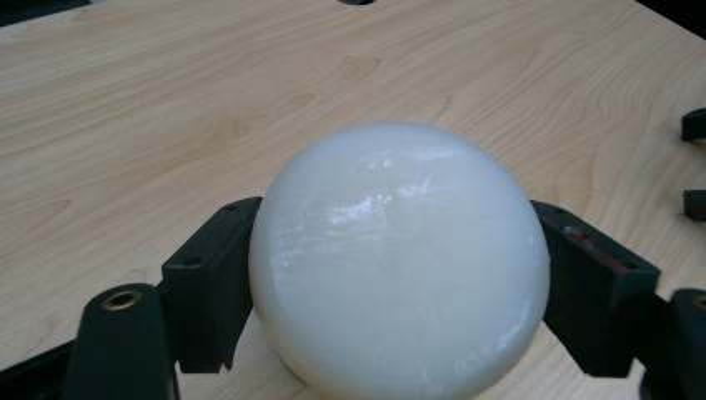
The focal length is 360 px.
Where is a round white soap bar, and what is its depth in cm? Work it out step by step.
Location: (400, 257)
Edge pixels: (250, 261), (548, 261)
Span in pixels = 548 − 250 = 298 px
Actual span ≈ 6.2 cm
Distance = focal length × actual span / span in pixels = 360 × 6.2 / 298 = 7.5 cm
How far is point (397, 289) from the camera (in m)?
0.069
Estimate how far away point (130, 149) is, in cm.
22.4
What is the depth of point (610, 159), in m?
0.258
